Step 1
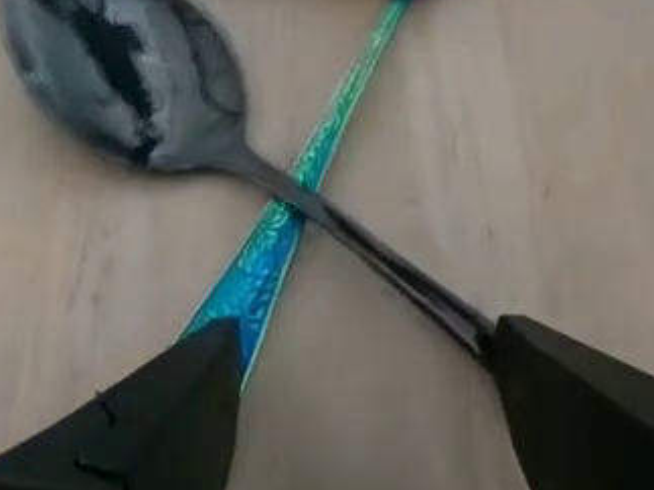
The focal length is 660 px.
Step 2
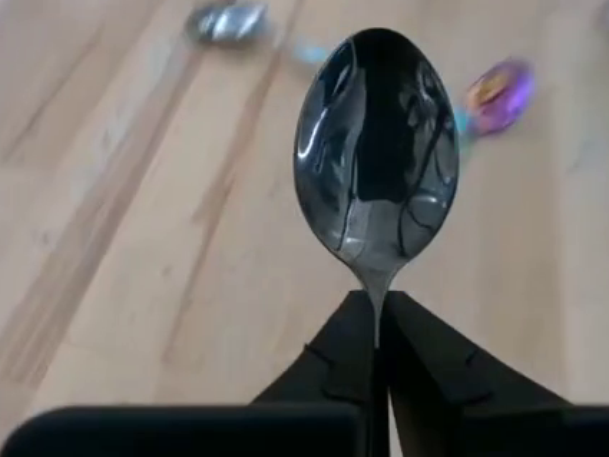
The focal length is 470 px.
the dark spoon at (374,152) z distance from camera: 11cm
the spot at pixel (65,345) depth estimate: 21cm
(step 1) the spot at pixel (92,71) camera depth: 13cm
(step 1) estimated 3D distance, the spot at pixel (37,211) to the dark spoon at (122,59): 3cm
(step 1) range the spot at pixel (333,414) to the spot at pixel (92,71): 8cm
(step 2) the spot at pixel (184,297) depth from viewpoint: 23cm
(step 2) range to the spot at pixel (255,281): 23cm
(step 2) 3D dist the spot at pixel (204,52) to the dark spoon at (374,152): 24cm
